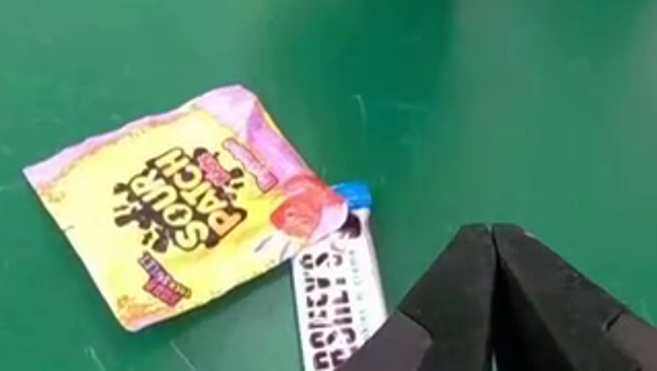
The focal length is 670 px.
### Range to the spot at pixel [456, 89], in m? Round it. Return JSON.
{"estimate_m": 0.29}

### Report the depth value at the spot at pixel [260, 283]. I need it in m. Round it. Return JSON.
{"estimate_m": 0.23}

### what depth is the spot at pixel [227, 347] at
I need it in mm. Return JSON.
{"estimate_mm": 217}

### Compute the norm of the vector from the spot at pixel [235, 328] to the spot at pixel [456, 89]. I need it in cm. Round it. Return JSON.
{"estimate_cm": 14}

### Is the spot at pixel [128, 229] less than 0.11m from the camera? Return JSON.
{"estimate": false}

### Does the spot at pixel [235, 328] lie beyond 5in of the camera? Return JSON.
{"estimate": true}

